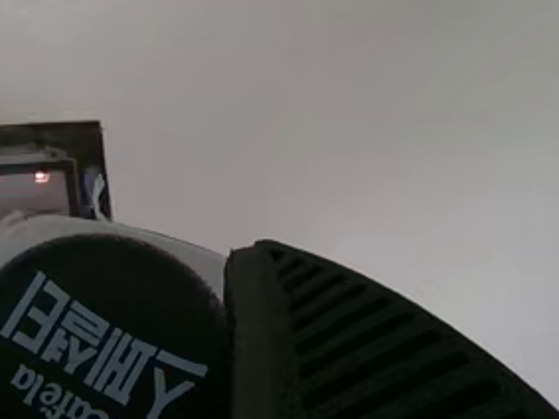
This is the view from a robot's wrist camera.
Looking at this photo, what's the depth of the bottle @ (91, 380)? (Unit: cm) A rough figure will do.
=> Roughly 10 centimetres.
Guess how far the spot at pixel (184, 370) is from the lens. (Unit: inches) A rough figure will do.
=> The depth is 4 inches.
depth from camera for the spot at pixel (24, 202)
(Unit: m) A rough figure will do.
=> It's about 0.30 metres away.
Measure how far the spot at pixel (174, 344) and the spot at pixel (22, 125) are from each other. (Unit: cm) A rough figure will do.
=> Somewhere around 23 centimetres.
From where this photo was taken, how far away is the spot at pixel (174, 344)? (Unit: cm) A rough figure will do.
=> I'd say 10 centimetres.
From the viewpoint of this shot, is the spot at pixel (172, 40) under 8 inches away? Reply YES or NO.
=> NO
